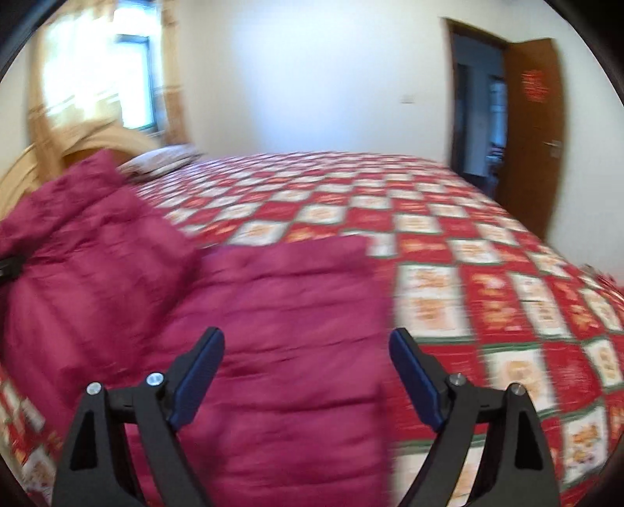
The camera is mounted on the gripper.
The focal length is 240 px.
Compute the depth of the jacket seen at 272,332 in camera coordinates.
=> roughly 21.3cm
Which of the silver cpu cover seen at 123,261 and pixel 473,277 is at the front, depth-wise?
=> can't see any silver cpu cover
From pixel 290,380, how far is pixel 373,101?
=> roughly 232.0cm
Locate a checked cover with one point.
=> 488,273
